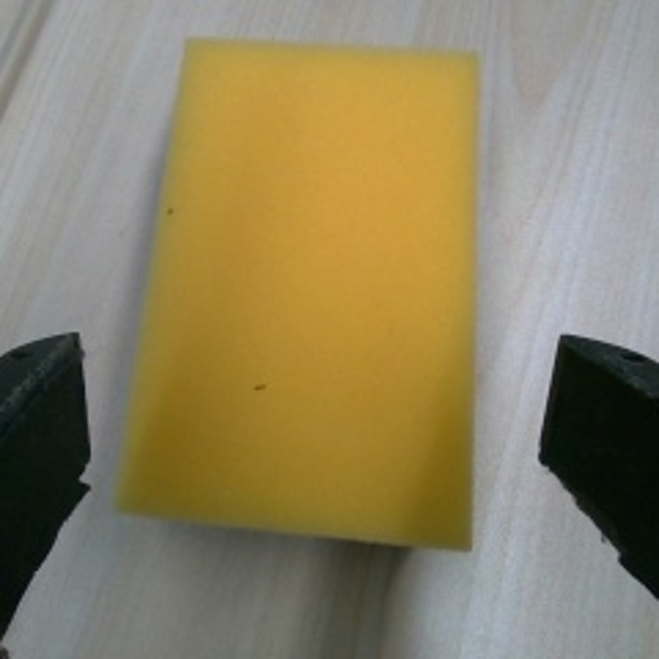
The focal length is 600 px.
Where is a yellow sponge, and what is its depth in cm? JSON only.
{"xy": [300, 418], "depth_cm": 11.7}
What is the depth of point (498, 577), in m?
0.14
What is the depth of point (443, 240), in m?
0.12
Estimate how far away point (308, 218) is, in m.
0.13
